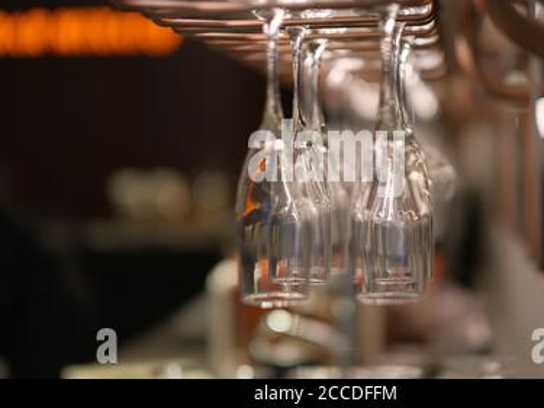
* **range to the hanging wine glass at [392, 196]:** 112.2 centimeters
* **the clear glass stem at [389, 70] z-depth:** 111.9 centimeters
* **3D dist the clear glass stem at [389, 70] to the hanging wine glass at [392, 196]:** 8.7 centimeters
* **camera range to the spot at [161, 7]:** 108.6 centimeters
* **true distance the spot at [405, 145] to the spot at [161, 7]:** 19.3 centimeters
